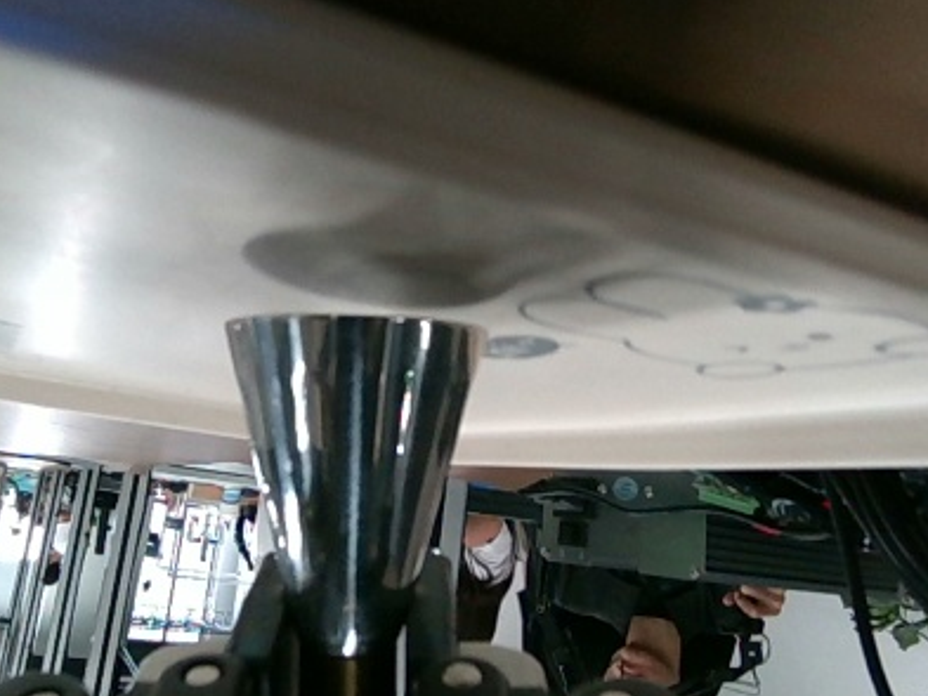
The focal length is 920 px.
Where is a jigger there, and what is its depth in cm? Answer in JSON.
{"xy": [353, 399], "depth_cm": 12.4}
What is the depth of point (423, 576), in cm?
15.2
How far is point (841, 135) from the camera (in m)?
0.084
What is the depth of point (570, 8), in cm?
7.0
